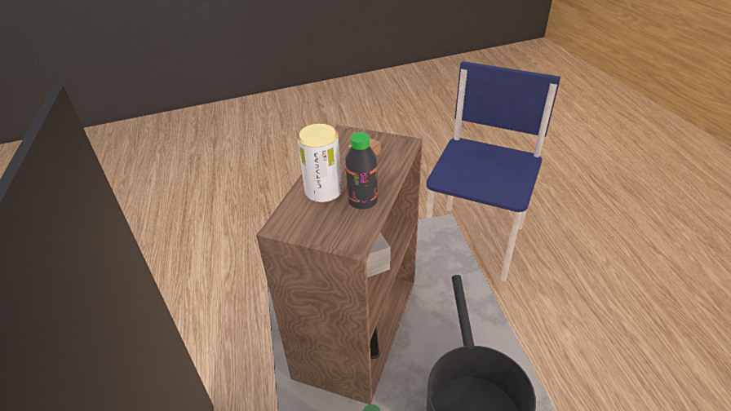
Let me know the depth of the can at <320, 162>.
The depth is 794 millimetres.
Where along the depth axis is the spot at <548, 391>, counting from the camera?
I'd estimate 1895 millimetres.
depth check: the bottle at <361, 173> beyond the spot at <441, 404>? Return a boolean.
false
From the camera's point of view, which is nearer: the spot at <263, 360> or the spot at <276, 186>?
The spot at <263, 360>, it seems.
Compute the depth of the spot at <667, 360> in camera coordinates.
About 1982 millimetres.
the spot at <368, 388> further than 730 millimetres from cam
Return a boolean.
true
